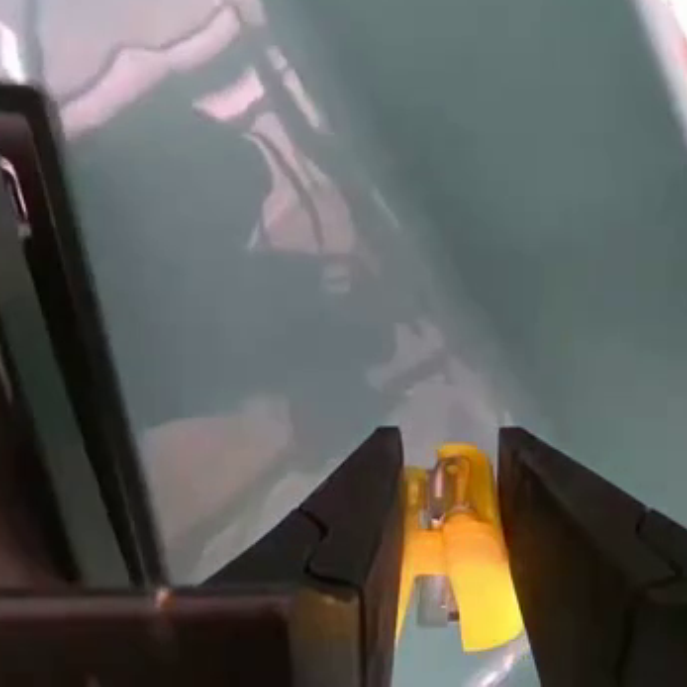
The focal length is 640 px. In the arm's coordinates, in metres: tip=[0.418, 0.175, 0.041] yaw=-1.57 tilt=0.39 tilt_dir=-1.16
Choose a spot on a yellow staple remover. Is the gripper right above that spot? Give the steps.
Yellow staple remover: at (462, 571)
Going straight down, the gripper lands at: (446, 449)
Error right in the image ≈ -0.004 m
Error up in the image ≈ -0.013 m
Image right, in the arm's axes = (cos(yaw), sin(yaw)) = (cos(-1.57), sin(-1.57)) = (0.001, -1.000)
Image up, in the arm's axes = (-sin(yaw), cos(yaw)) = (1.000, 0.001)
Move = error right · image right + error up · image up = -0.004 · (0.001, -1.000) + (-0.013) · (1.000, 0.001) = (-0.013, 0.004) m
New position = tip + move = (0.418, 0.175) + (-0.013, 0.004) = (0.405, 0.179) m
Distance to move = √((-0.013)² + 0.004²) = 0.014 m
Lined up (within 0.02 m)? 0.014 < 0.02, so yes
